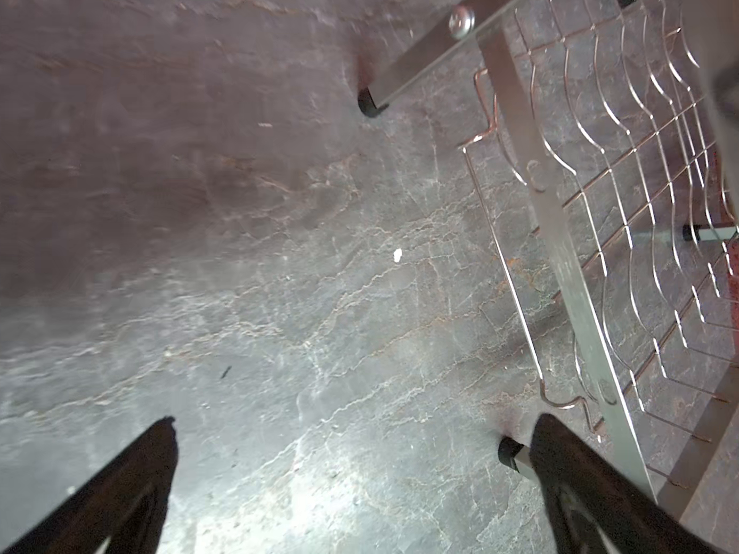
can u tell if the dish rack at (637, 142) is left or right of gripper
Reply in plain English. Should be right.
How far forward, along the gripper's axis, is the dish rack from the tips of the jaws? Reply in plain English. 27.6 cm more.
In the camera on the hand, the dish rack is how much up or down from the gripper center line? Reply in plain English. A correction of 0.5 cm up.
